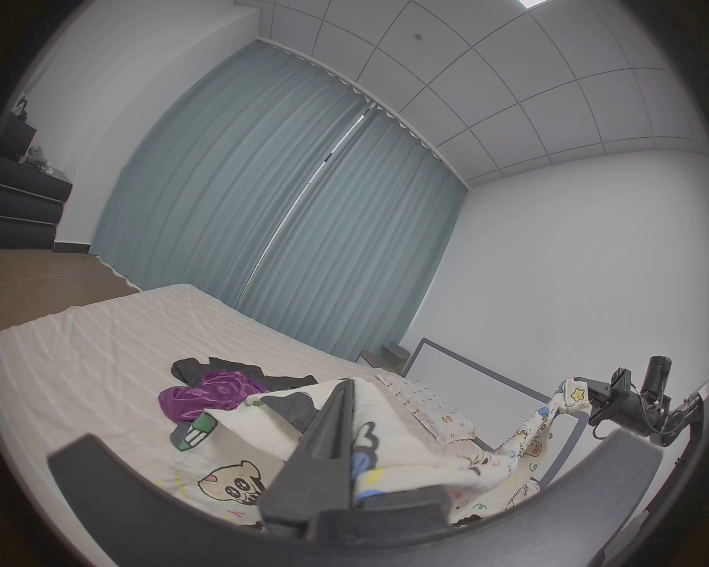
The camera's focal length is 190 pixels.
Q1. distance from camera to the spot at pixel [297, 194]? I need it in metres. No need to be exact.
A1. 1.48 metres

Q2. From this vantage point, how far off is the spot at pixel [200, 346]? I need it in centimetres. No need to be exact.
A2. 59 centimetres

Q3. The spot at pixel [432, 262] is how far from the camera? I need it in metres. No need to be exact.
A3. 2.06 metres

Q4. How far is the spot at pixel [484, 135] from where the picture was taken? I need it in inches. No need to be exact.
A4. 55 inches

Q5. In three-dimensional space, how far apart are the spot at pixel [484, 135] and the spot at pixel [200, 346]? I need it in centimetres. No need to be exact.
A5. 272 centimetres

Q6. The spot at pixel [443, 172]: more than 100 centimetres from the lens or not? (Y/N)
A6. Y

